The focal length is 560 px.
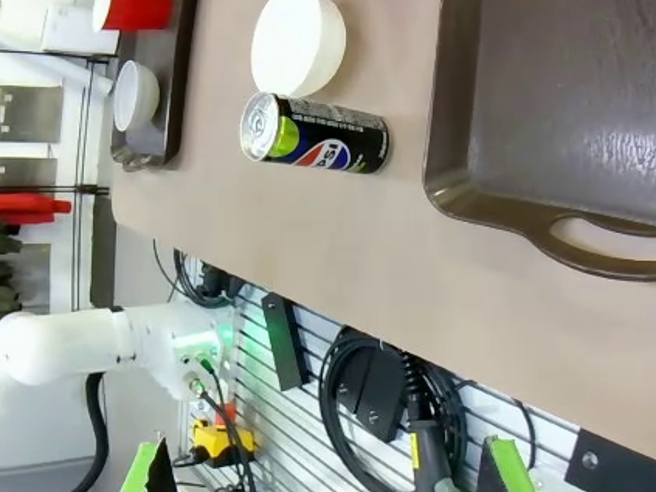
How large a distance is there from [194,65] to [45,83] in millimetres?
3516

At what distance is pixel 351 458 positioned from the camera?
713mm

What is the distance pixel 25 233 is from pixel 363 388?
3755 mm

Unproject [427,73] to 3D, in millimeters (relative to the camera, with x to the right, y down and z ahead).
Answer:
(79, -138, 432)

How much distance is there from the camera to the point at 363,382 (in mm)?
683

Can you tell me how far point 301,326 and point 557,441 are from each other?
425mm

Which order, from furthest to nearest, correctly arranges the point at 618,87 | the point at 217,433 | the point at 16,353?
the point at 217,433 → the point at 16,353 → the point at 618,87

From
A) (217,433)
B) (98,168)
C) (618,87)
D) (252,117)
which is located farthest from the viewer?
(98,168)

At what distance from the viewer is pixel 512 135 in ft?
1.204

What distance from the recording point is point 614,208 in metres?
0.310

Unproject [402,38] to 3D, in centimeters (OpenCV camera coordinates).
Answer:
(6.3, -17.6, 45.1)

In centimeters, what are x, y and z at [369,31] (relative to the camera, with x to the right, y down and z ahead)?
(3.8, -19.3, 48.2)

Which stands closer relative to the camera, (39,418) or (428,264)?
(428,264)

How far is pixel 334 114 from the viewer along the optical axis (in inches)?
16.89

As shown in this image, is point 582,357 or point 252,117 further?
point 252,117

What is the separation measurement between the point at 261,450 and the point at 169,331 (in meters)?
0.262

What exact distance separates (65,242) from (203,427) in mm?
3377

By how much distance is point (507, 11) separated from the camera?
363 mm

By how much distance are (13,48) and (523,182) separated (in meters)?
4.139

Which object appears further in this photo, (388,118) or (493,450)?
(388,118)

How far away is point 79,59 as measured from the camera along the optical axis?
371.9cm

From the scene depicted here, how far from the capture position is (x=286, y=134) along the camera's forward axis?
397 millimetres

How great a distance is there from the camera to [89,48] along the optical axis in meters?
3.656
